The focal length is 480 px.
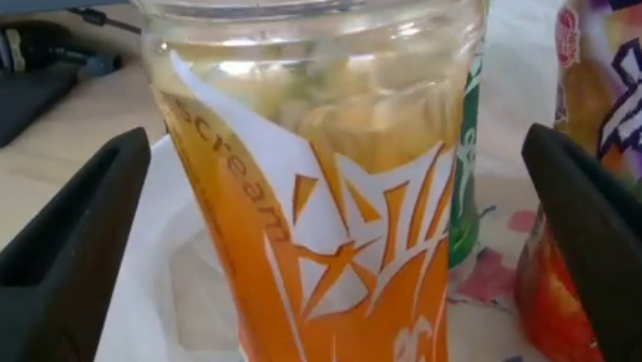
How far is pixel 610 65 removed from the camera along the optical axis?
5.06 inches

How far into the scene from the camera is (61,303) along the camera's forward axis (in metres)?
0.08

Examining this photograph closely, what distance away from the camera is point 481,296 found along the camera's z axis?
0.23m

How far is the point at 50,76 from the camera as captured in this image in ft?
1.81

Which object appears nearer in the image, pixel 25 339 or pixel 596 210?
pixel 25 339

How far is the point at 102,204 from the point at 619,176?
0.456 feet

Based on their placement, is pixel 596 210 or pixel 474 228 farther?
pixel 474 228

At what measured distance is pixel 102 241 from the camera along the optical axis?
94 mm

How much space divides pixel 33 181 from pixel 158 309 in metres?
0.25

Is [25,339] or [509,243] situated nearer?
[25,339]

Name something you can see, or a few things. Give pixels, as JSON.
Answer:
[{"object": "orange-label bottle", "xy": [322, 204]}]

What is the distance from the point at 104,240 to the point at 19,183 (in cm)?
35.6

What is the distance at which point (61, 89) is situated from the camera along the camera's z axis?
52.4 centimetres

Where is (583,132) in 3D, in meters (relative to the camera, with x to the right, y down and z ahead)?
(0.079, -0.015, 0.147)

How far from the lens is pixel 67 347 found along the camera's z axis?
0.08 metres

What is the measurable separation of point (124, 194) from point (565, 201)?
97 millimetres

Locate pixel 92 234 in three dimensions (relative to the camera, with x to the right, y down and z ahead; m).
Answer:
(-0.042, 0.010, 0.088)

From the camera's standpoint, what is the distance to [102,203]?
9.4 centimetres
